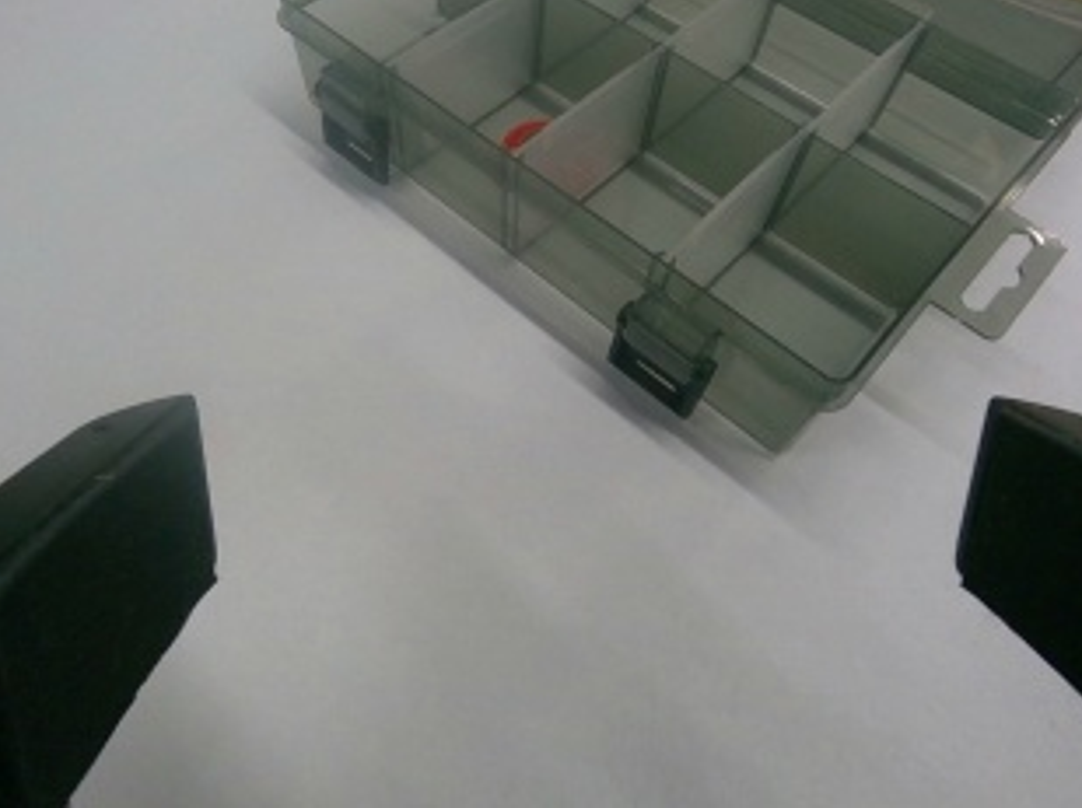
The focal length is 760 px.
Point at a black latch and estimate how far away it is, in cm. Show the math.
Location: (355, 120)
Opposite edges: (319, 86), (388, 155)
Size in pixels = sqrt((388 - 319)**2 + (155 - 86)**2) = 98 px
True size ~ 2.8 cm
Distance from the camera = focal length * true size / size in pixels = 760 * 2.8 / 98 = 21.7 cm
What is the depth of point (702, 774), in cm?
16.3
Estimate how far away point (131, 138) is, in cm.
25.1
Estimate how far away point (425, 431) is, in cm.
20.2
